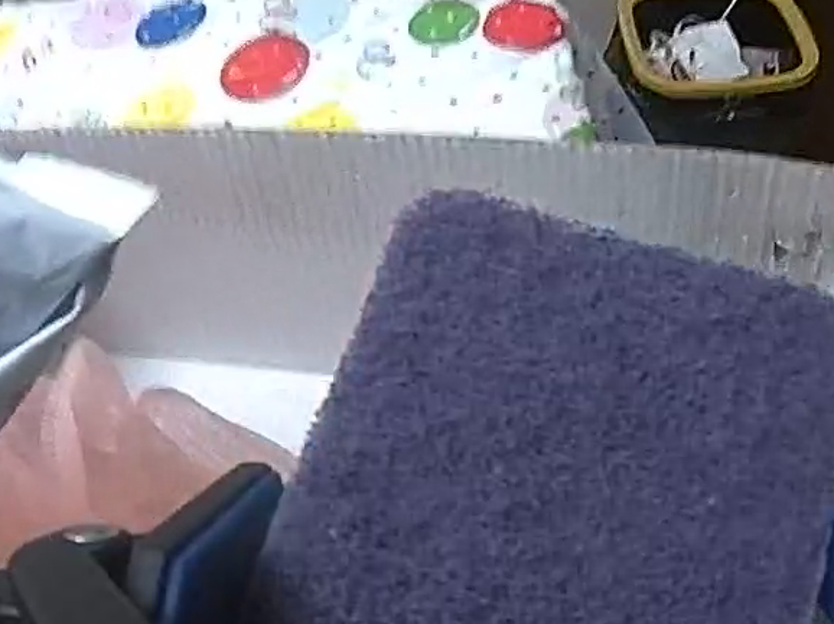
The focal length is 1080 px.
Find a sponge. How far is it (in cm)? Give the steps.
Pixel: (557, 515)
Edge pixels: (302, 462), (814, 603)
Apparent span = √((814 - 302)² + (603 - 462)²) = 531 px
Real span ≈ 6.2 cm
Distance = focal length · real span / apparent span = 1080 · 6.2 / 531 = 12.6 cm
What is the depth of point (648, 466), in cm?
12.3
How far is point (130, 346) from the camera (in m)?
0.360
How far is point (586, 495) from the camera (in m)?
0.121
